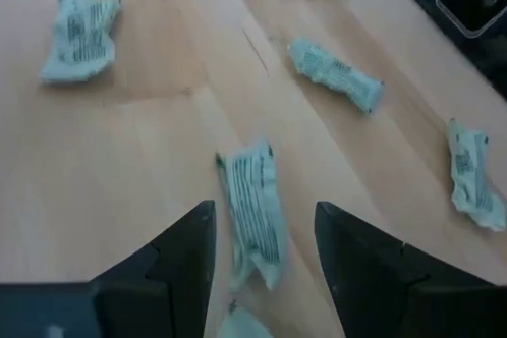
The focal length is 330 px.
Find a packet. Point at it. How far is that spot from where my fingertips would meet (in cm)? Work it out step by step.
Where the fingertips would meet: pixel (267, 216), depth ≈ 11.0 cm
Packet: pixel (252, 212), depth ≈ 12.3 cm
Ahead = object depth - fingertip depth = 12.3 - 11.0 = 1.3 cm
Right of the fingertips ≈ -0.4 cm
Down from the fingertips ≈ 0.1 cm
Distance = sqrt(ahead^2 + right^2 + down^2) = sqrt(1.3^2 + (-0.4)^2 + 0.1^2) = 1.4 cm
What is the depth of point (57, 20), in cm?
15.1
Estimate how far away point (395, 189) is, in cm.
15.8
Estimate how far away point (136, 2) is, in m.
0.175
